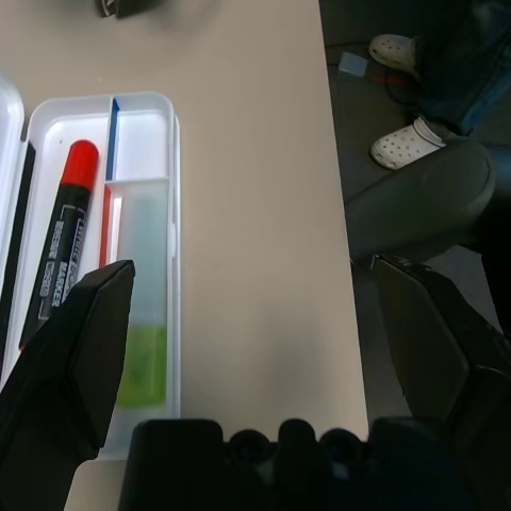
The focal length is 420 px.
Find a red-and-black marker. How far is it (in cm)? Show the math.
Position in the image: (59, 265)
Edge pixels: (44, 242), (79, 251)
Size in pixels = √((79 − 44)² + (251 − 242)²) = 36 px
True size ≈ 1.8 cm
Distance from the camera = focal length × true size / size in pixels = 420 × 1.8 / 36 = 21.0 cm
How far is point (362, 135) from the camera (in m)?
1.139
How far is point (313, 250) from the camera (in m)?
0.223
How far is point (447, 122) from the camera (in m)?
1.015
